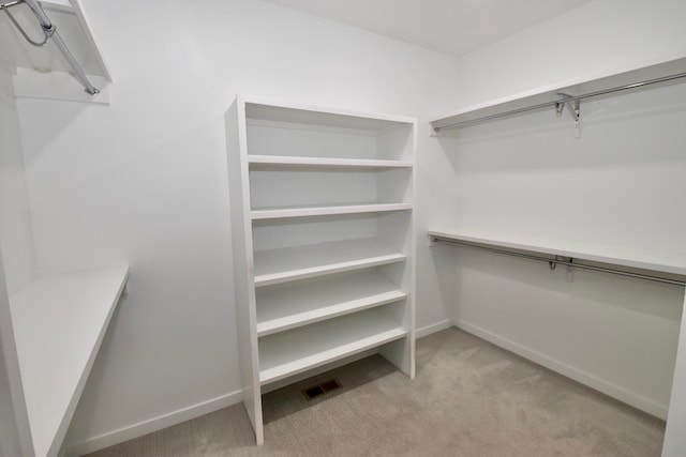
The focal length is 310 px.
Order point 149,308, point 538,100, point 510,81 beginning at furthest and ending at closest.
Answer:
point 510,81 → point 538,100 → point 149,308

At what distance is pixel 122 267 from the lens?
1597 millimetres

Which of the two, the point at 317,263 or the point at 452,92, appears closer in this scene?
the point at 317,263

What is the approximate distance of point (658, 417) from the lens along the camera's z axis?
1.76 m

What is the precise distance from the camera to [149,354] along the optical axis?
1.71 m

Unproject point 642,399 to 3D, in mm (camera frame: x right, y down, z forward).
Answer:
(1785, 1022, 1818)

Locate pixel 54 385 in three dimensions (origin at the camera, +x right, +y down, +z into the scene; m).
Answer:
(-0.60, 0.33, 0.63)

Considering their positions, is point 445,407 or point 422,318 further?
point 422,318

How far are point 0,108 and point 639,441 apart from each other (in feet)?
11.0

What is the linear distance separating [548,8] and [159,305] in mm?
3024

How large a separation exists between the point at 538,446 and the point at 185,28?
2.91m

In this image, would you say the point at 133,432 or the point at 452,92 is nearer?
the point at 133,432

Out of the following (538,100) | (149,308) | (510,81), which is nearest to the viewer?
(149,308)

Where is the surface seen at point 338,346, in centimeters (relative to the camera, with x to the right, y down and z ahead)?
(-3, 75, 195)

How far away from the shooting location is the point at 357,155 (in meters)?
2.28

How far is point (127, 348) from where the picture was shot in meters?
1.66

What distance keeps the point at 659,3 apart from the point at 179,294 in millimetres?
3098

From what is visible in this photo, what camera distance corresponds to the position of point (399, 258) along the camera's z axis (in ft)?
6.74

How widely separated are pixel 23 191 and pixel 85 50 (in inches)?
27.2

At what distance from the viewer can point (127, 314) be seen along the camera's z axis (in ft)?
5.41

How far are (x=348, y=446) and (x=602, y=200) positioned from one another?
2108 mm

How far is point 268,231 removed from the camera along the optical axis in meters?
2.02

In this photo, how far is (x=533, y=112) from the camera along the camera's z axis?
222 centimetres
